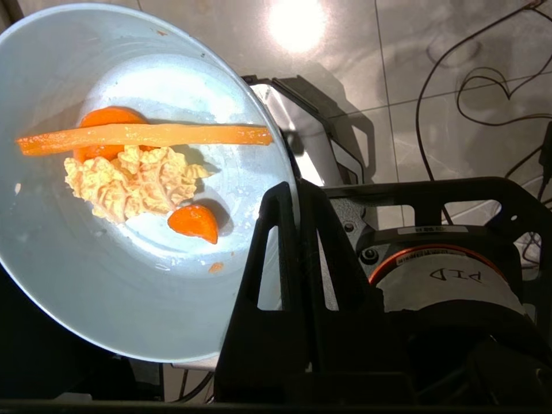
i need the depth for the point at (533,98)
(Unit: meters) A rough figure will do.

Around 0.96 m.

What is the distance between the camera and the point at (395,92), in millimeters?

It's about 1012 mm away.

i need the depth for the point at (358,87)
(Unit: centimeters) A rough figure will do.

Close to 102 cm.

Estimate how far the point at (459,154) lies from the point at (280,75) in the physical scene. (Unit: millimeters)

They're about 546 mm apart.

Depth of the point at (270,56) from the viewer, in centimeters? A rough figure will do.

It's roughly 103 cm from the lens.

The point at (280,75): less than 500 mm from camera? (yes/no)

No

